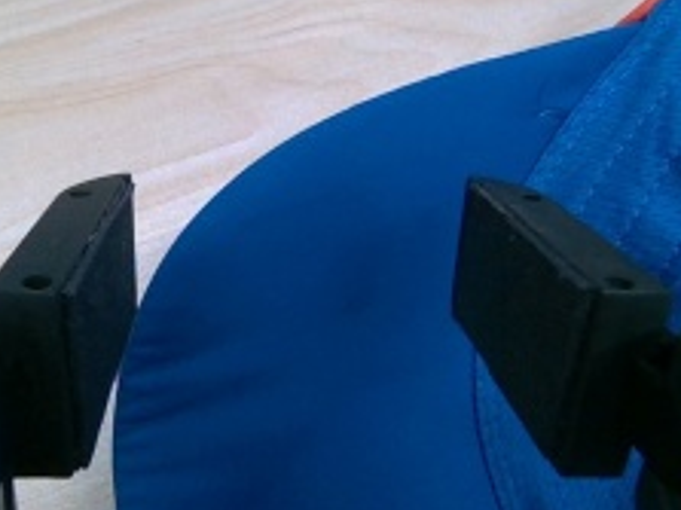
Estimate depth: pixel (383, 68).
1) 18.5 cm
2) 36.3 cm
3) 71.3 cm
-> 1)
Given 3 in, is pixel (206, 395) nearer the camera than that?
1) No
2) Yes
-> 1)
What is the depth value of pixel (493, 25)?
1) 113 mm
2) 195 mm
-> 2)
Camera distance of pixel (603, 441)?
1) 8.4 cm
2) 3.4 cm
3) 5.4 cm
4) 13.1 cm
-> 1)
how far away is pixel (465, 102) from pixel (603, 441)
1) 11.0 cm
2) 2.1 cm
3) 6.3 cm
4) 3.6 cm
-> 3)
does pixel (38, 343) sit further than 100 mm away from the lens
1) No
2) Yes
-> 1)
